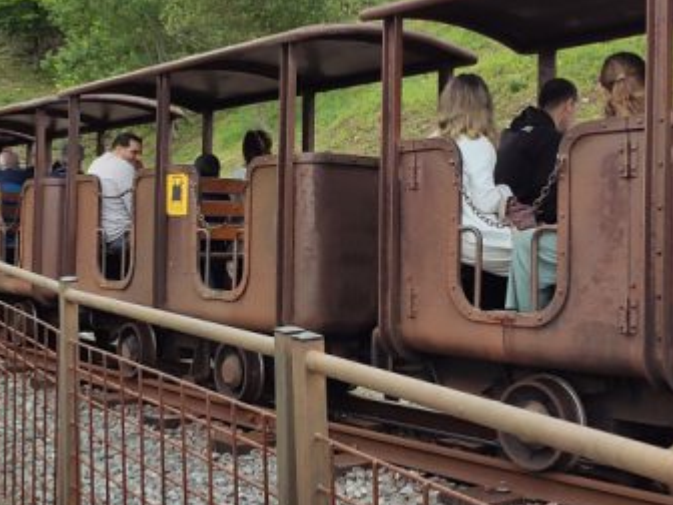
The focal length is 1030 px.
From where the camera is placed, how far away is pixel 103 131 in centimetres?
1085

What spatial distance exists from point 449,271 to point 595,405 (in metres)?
0.92

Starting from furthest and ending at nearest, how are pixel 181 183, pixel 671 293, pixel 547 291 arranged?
pixel 181 183 > pixel 547 291 > pixel 671 293

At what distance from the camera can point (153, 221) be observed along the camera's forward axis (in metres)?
7.13

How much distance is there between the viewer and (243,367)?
646cm

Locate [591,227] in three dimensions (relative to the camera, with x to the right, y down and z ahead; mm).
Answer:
(1082, -107, 4390)

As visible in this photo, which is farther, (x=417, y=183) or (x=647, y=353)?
(x=417, y=183)

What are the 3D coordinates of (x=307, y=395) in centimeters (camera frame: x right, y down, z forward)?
(-6, 31, 226)

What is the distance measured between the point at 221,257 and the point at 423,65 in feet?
6.82

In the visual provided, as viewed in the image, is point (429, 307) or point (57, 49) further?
point (57, 49)

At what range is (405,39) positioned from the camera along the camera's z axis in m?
6.27

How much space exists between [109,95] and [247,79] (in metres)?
1.35

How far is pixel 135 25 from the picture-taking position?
119ft

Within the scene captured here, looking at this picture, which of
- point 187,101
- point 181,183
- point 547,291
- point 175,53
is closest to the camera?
point 547,291

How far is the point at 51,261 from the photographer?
8.72m

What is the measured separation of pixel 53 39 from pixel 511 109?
37.7 metres

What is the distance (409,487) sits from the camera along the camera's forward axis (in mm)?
5016

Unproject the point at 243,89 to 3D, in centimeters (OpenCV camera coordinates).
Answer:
(-76, -132, 830)

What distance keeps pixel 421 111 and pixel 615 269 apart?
1671 centimetres

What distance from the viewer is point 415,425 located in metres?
5.90

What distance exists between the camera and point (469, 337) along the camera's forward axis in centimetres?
496

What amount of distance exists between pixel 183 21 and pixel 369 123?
884 centimetres

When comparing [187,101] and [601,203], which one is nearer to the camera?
[601,203]
